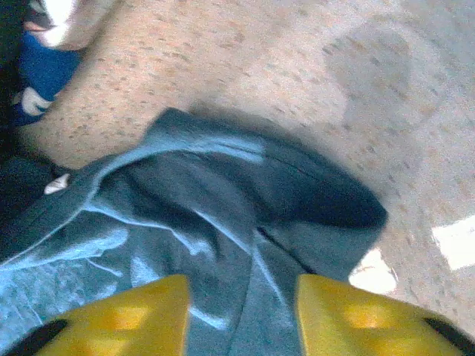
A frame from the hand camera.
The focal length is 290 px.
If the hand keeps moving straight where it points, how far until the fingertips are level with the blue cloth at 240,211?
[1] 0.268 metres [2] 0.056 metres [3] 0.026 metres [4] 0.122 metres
2
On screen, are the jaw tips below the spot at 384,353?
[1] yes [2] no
2
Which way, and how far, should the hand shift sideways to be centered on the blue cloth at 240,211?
0.001 metres left.
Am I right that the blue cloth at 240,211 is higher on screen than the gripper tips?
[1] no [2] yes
2
